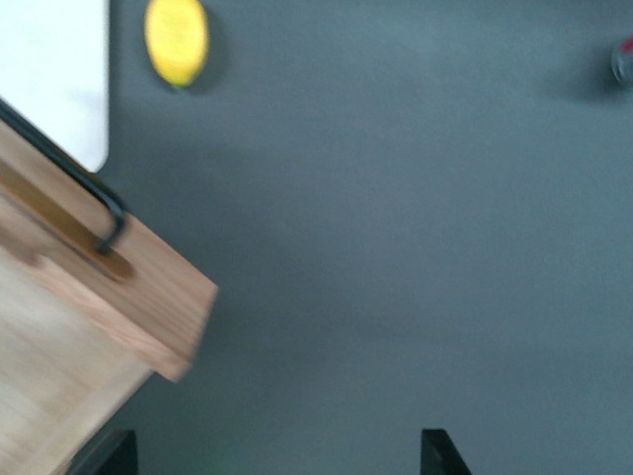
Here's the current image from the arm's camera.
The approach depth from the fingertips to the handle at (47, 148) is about 11 cm.
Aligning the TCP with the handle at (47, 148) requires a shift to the left.
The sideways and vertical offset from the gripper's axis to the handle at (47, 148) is 12 cm left and 10 cm up.
